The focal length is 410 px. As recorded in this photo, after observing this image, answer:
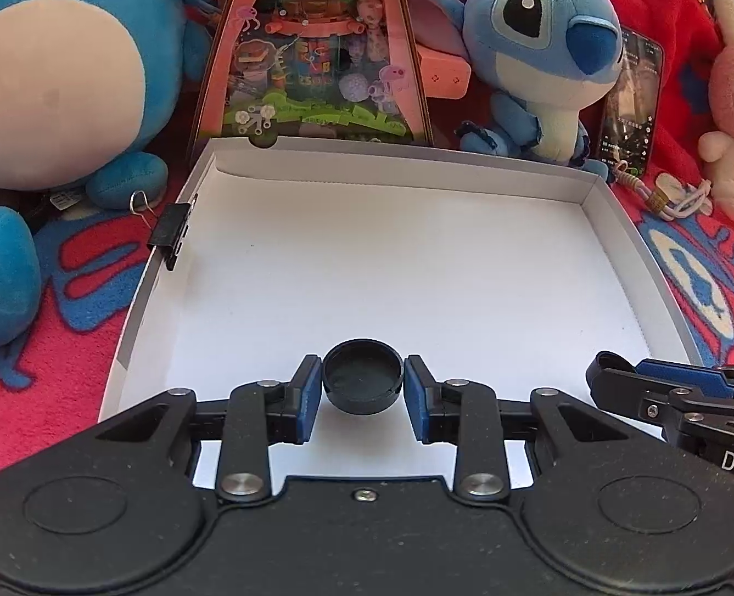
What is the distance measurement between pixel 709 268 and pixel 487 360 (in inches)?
10.73

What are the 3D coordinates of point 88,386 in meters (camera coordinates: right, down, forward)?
(-0.136, 0.046, 0.163)

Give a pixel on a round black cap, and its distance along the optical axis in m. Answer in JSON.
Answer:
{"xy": [363, 383], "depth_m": 0.159}

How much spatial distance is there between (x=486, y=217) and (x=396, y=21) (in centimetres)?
14.4

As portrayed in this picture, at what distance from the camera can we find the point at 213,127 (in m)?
0.245

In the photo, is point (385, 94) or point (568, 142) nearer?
point (385, 94)

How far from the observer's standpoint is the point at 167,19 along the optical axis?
0.182m

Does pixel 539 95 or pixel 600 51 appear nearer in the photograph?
pixel 600 51

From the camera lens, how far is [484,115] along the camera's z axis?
28.4 centimetres

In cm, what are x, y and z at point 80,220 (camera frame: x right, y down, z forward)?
(-19.7, -4.9, 22.8)

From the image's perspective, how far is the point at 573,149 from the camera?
0.288 meters

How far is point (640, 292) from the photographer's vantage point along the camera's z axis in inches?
9.08

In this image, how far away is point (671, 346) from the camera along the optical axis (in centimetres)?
19.9

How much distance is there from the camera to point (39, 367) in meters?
0.161

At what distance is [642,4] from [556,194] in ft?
0.887

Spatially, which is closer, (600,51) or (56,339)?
(56,339)

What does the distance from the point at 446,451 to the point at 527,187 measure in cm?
20.8

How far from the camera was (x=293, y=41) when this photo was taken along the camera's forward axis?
220 millimetres
